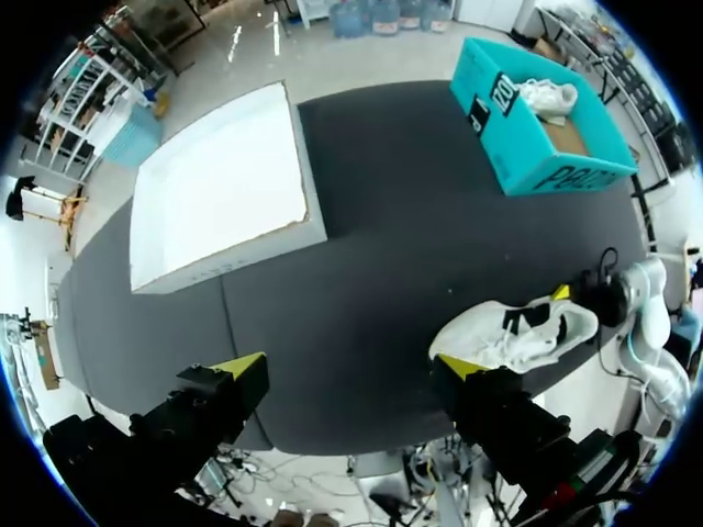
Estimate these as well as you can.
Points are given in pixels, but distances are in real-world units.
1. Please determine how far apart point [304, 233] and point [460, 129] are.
35.5 centimetres
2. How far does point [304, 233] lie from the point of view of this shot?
29.6 centimetres
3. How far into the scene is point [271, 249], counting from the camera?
32.6 centimetres
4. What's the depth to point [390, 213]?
35.1 centimetres
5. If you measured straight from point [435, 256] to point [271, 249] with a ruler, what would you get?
24.6 centimetres
